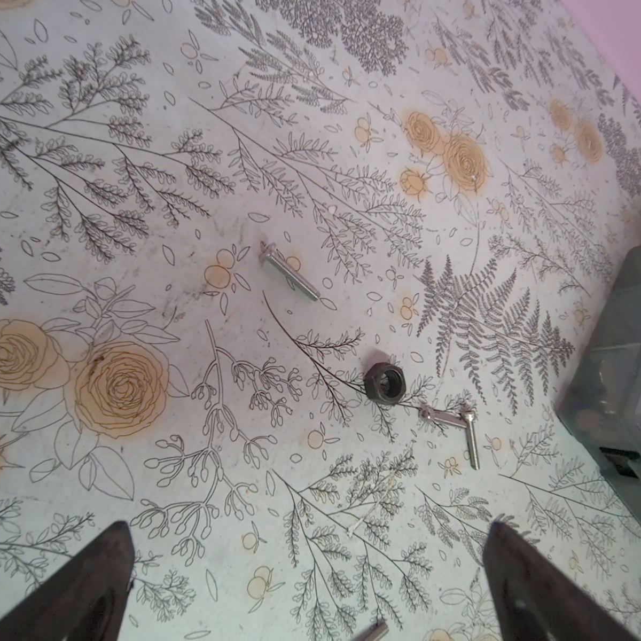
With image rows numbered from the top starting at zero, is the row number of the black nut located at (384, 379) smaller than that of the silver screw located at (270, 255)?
no
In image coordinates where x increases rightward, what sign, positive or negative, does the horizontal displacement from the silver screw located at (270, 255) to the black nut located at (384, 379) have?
positive
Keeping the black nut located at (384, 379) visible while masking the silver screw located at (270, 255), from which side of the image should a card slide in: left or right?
left
